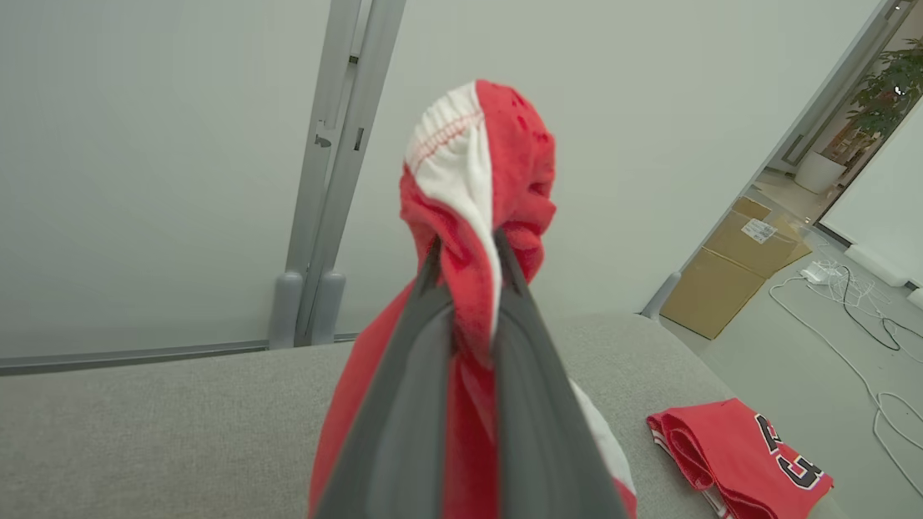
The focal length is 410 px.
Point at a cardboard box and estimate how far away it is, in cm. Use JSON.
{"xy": [741, 258], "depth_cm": 118.5}
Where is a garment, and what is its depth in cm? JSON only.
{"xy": [763, 486], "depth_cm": 39.1}
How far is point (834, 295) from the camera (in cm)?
204.2
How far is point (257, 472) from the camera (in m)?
0.287
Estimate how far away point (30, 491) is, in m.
0.233
